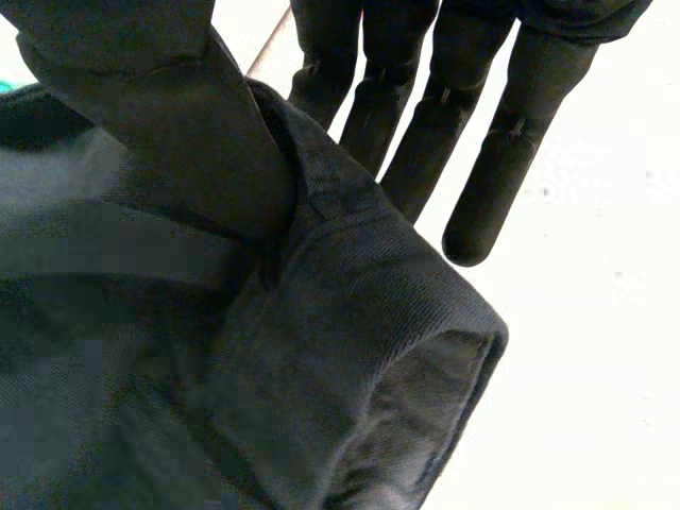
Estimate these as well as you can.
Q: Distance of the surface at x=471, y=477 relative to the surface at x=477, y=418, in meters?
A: Approximately 0.087 m.
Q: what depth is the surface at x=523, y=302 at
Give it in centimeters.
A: About 59.8 cm.
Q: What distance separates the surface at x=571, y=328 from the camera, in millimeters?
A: Close to 563 mm.
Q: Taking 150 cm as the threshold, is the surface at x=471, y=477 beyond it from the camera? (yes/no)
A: No
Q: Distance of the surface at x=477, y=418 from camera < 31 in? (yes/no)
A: Yes
